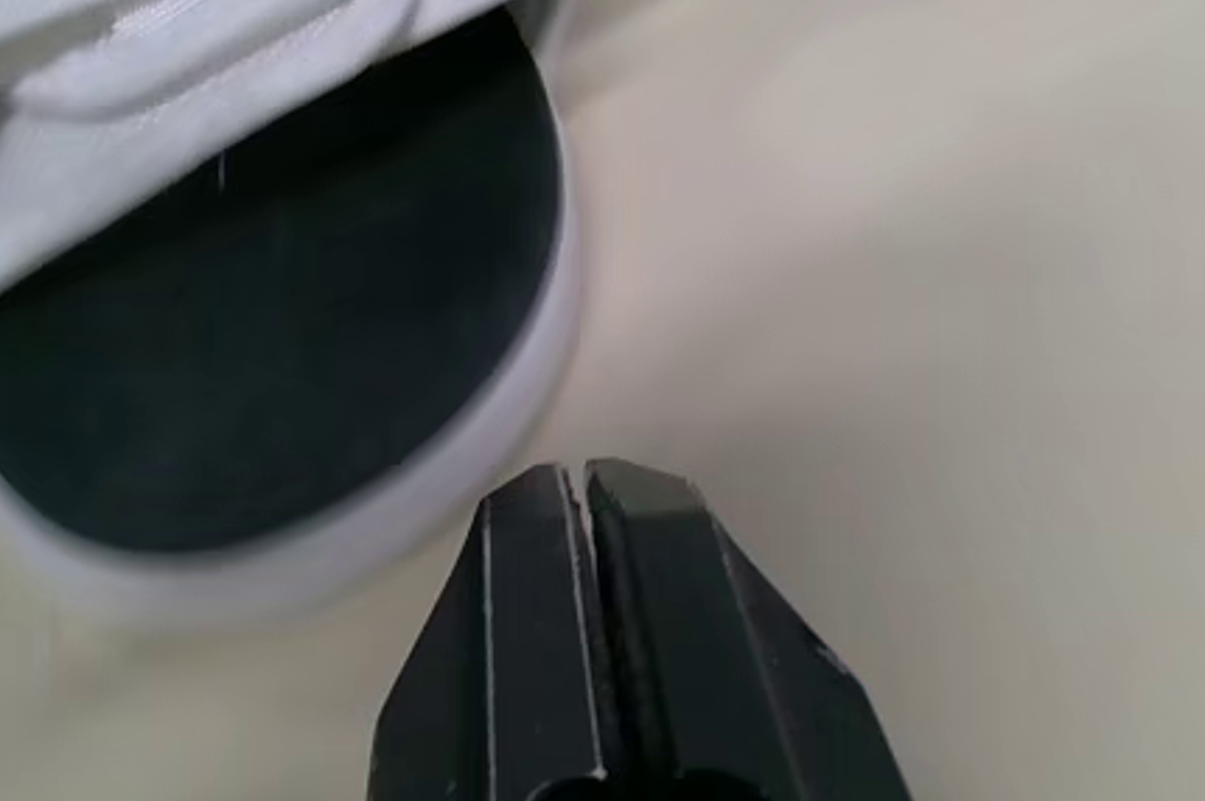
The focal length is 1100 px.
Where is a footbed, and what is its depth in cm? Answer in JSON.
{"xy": [262, 337], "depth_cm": 13.6}
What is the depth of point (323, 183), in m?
0.147
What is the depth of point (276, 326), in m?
0.137
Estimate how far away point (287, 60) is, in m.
0.130
